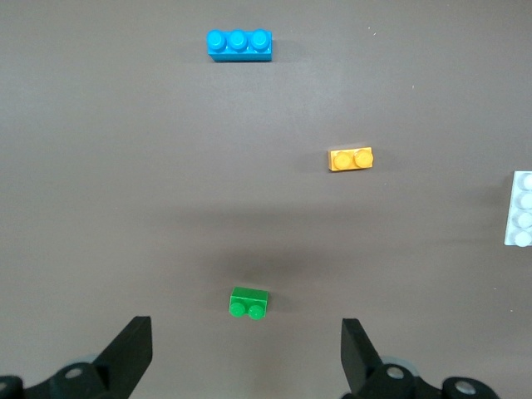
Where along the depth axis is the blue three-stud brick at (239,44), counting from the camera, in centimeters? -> roughly 45.4 centimeters
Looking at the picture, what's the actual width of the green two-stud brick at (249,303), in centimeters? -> roughly 4.5 centimeters
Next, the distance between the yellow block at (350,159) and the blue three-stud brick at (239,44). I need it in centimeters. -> roughly 23.0 centimeters
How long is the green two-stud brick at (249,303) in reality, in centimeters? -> roughly 6.5 centimeters
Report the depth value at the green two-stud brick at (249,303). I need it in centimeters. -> roughly 55.1 centimeters
